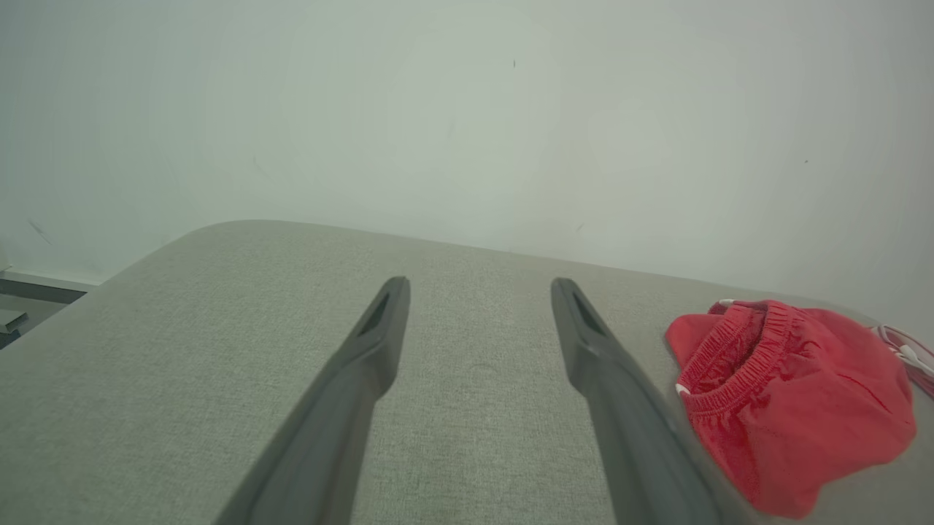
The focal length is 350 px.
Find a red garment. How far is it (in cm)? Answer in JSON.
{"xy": [792, 381], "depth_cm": 22.0}
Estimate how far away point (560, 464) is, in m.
0.220
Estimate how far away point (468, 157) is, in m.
0.607
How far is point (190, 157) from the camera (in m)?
0.589
